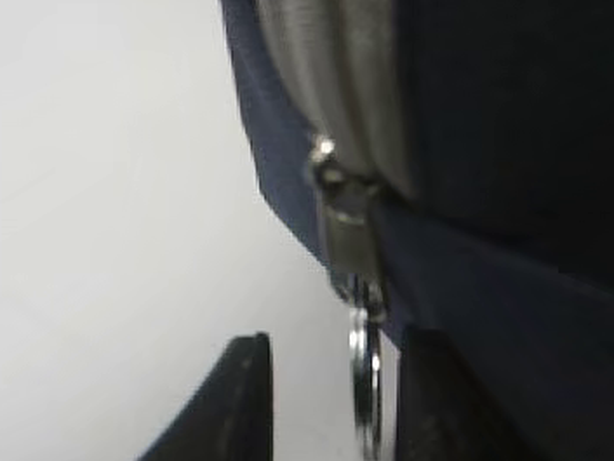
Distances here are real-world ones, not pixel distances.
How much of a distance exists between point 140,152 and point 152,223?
0.026 metres

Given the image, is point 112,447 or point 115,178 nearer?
point 112,447

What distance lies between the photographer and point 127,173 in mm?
230

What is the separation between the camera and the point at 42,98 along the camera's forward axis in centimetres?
25.4

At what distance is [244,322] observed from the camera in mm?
196

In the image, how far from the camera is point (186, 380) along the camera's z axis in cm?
19.0

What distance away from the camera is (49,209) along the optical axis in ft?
0.744

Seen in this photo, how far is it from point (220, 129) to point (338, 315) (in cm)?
7.0

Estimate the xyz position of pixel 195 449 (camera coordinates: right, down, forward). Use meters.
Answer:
(-0.011, 0.022, 0.088)

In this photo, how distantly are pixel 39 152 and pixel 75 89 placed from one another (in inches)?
0.97

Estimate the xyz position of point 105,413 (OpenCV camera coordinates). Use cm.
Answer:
(-4.4, 4.0, 18.8)

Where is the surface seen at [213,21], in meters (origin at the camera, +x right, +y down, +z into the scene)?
(-0.029, -0.064, 0.262)

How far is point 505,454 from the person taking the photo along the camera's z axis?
0.085 metres

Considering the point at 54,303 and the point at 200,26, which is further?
the point at 200,26

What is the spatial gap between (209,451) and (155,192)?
144mm

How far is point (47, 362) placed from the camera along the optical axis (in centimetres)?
19.8

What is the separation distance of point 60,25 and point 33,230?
0.082 meters

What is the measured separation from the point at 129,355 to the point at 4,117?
0.313 feet

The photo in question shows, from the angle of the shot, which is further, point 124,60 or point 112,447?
point 124,60

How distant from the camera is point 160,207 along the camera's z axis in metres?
0.221

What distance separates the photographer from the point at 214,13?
264 mm
